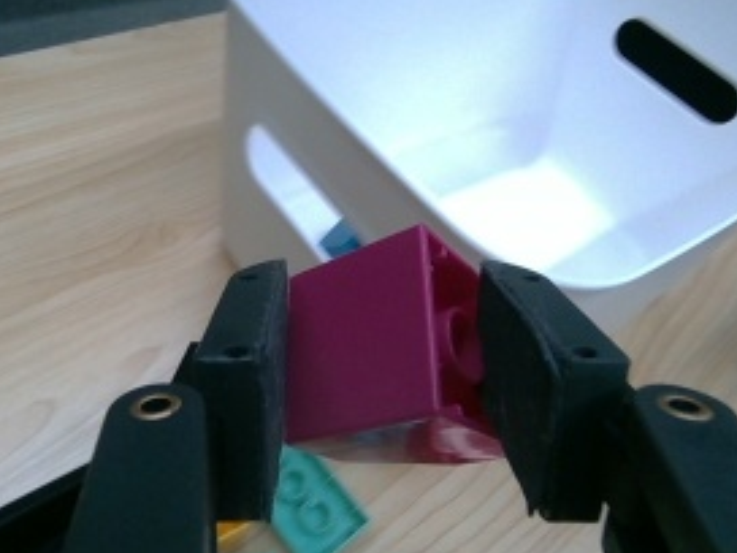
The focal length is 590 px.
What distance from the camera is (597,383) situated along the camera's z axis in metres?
0.074

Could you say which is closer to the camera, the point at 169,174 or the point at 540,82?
the point at 169,174

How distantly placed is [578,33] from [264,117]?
0.827ft

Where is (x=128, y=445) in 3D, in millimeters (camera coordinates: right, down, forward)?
(-25, 18, 60)

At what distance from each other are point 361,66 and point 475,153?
12.8 centimetres

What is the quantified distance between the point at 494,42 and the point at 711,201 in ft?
0.506

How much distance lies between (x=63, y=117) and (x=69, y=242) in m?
0.096

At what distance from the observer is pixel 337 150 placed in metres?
0.175

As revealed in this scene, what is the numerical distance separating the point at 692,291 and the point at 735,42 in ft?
0.495

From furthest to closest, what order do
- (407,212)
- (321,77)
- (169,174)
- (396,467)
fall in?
(169,174)
(321,77)
(396,467)
(407,212)

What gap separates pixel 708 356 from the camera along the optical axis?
1.175 feet

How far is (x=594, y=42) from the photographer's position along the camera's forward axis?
36.5 centimetres

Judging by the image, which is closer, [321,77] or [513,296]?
[513,296]

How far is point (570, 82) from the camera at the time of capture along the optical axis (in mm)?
386

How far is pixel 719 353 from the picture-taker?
1.186 feet

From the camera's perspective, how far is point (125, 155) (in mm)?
335

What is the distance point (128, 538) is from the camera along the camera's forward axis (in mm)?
49

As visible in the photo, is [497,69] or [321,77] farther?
[497,69]

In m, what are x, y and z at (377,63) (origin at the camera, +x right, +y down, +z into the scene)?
(0.004, -0.112, 0.311)

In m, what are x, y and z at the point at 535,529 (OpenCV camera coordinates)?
(0.074, 0.113, 0.266)

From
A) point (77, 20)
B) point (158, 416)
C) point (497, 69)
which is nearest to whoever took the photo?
point (158, 416)

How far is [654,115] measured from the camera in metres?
0.355

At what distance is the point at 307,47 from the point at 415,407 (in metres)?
0.224
